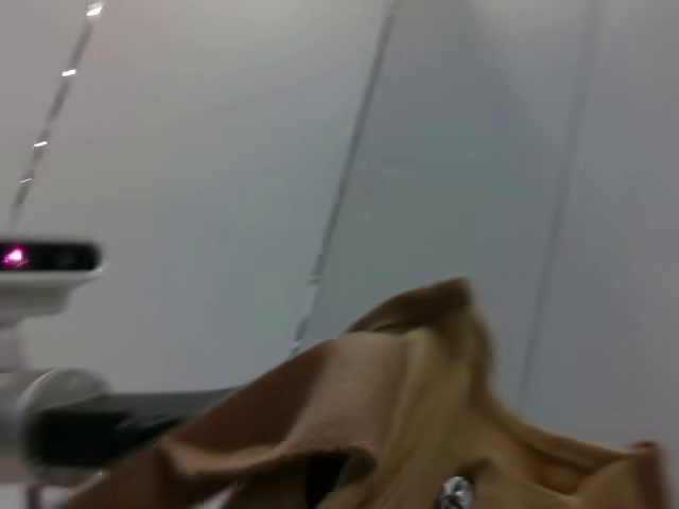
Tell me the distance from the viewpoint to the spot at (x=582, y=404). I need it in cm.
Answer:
62.2 cm.
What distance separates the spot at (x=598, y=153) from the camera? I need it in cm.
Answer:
70.4 cm.
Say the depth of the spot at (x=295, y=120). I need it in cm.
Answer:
98.9 cm.
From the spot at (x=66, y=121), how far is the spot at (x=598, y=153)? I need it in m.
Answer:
0.645 m.
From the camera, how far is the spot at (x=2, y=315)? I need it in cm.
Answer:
32.6 cm.
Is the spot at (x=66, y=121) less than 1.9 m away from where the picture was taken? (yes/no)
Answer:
Yes.
